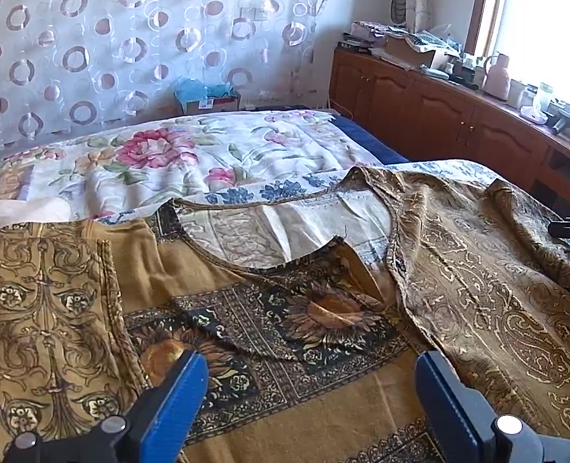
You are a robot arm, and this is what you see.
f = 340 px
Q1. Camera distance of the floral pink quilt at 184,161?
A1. Depth: 35.7 in.

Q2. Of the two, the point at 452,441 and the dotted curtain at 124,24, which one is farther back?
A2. The dotted curtain at 124,24, it's more distant.

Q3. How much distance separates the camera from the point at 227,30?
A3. The point at 227,30 sits about 63.5 in away.

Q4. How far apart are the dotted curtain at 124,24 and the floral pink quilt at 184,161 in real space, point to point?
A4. approx 44.3 in

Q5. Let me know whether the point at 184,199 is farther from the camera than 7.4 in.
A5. yes

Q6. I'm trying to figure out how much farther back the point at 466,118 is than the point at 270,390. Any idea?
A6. It's 43.5 in deeper.

